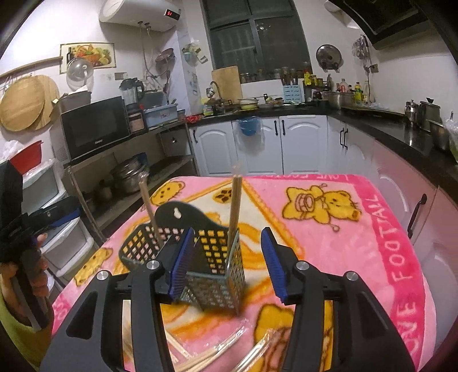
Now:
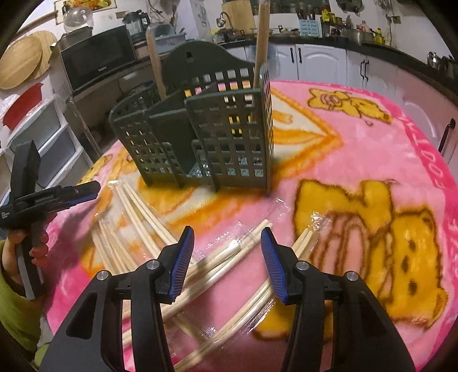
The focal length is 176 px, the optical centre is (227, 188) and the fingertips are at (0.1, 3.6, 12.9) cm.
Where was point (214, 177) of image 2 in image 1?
[200, 304]
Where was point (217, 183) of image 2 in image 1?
[203, 307]
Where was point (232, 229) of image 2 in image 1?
[214, 338]
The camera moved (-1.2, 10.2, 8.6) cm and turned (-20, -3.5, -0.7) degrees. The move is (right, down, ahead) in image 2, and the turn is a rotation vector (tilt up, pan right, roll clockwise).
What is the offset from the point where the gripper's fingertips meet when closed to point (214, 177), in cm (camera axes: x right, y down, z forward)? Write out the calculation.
Match in image 1: (200, 304)
Lens distortion: too large to triangulate
Depth ~ 18.8 cm
Right of the camera = (x - centre x) * depth / focal length = (214 - 227) * 18.8 / 176 = -1.4 cm
Down from the camera = (y - centre y) * depth / focal length = (177 - 188) * 18.8 / 176 = -1.2 cm
From the fingertips = (right, down, depth) - fingertips = (-1.4, -1.2, 18.8) - (0.1, 3.6, 12.9) = (-1.5, -4.8, 5.9) cm
If I closed now, would that point be between the fingertips? no
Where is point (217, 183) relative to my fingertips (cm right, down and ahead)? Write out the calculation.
Match in image 1: (203, 307)
Lens distortion: too large to triangulate
Depth ~ 19.6 cm
Right of the camera = (x - centre x) * depth / focal length = (217 - 227) * 19.6 / 176 = -1.1 cm
Down from the camera = (y - centre y) * depth / focal length = (183 - 188) * 19.6 / 176 = -0.6 cm
From the fingertips = (right, down, depth) - fingertips = (-1.1, -0.6, 19.6) - (0.1, 3.6, 12.9) = (-1.2, -4.2, 6.7) cm
If I closed now, would that point be between the fingertips? no
